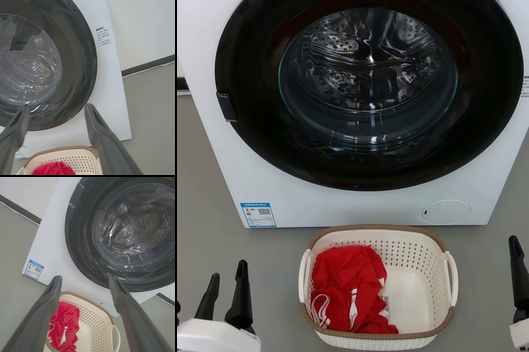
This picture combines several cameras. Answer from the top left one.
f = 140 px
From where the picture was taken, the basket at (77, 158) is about 0.501 m away.
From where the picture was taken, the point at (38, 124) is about 0.454 m away.
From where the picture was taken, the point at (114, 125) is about 0.526 m away.
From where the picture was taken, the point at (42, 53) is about 0.396 m away.
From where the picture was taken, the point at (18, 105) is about 0.442 m away.
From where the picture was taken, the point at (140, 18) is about 0.743 m away.
